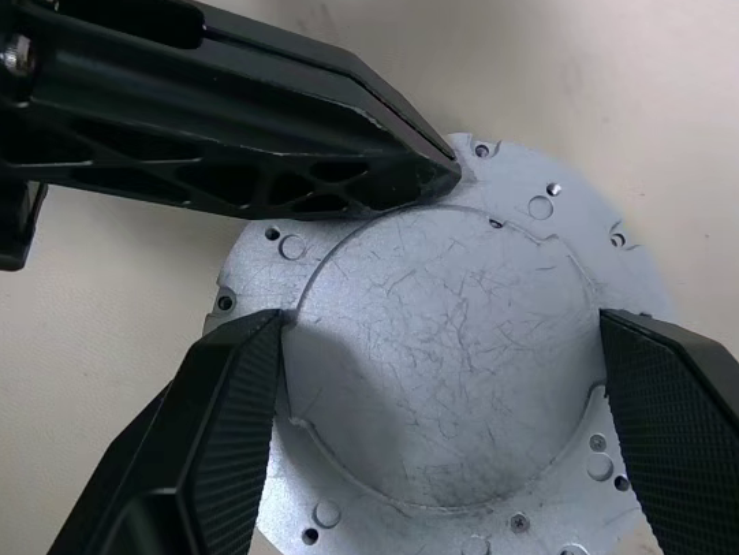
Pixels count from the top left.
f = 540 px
Estimate how far from the lens the point at (484, 6) is. Roughly is fine. -> 15 centimeters
Distance from camera to the point at (456, 302): does it exceed 17 centimeters? Answer yes or no. -> No
Depth reading at the lid @ (445, 376)? Roughly is fine. -> 10 centimeters
Judging by depth only, is the point at (144, 89) nearer to the viewer than the point at (639, 105)? Answer yes or no. -> Yes
